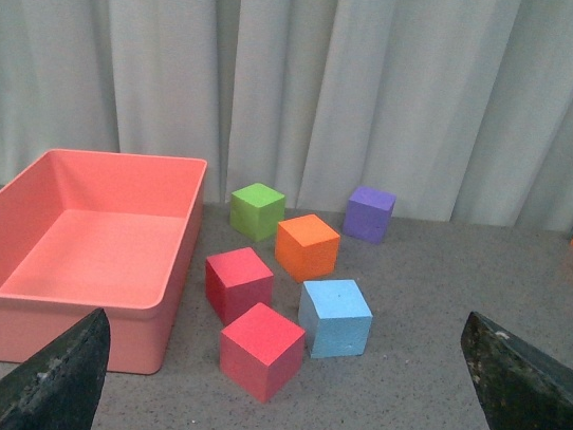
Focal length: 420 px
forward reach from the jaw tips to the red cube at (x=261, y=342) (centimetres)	21.9
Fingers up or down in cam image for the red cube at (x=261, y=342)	down
